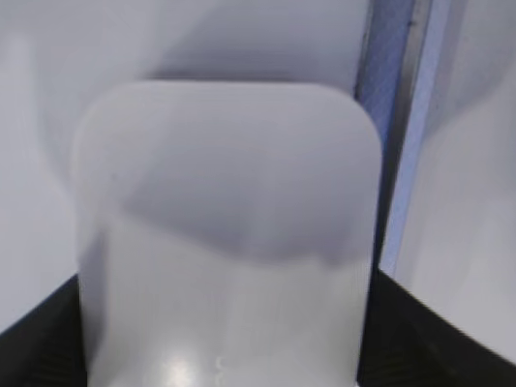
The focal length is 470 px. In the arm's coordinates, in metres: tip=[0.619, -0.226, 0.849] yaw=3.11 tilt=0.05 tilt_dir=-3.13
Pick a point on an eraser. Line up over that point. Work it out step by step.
Eraser: pixel (227, 256)
Going straight down, the gripper lands at: (224, 298)
Error right in the picture ≈ -0.001 m
Error up in the picture ≈ 0.023 m
Picture right, in the arm's axes = (cos(yaw), sin(yaw)) = (cos(3.11), sin(3.11)) = (-1.000, 0.032)
Picture up, in the arm's axes = (-sin(yaw), cos(yaw)) = (-0.032, -1.000)
Move = error right · picture right + error up · picture up = -0.001 · (-1.000, 0.032) + 0.023 · (-0.032, -1.000) = (0.000, -0.023) m
Goal = tip + move = (0.619, -0.226) + (0.000, -0.023) = (0.619, -0.249) m
Length of the move = √(0.000² + (-0.023)²) = 0.023 m
Lined up already (within 0.02 m)? 0.023 ≥ 0.02, so no
